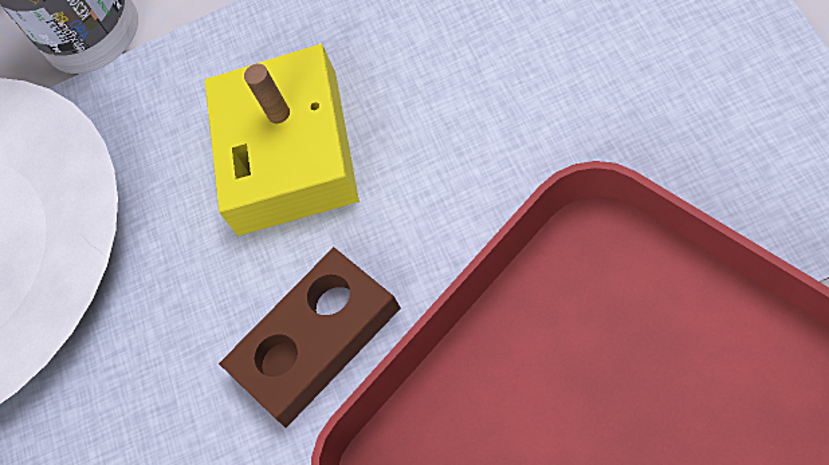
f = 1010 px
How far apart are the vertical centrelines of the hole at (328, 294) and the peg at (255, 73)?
9.0cm.
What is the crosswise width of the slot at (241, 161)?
0.7cm.
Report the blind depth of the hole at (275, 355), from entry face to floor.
0.9cm.
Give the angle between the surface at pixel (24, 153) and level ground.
22 degrees.
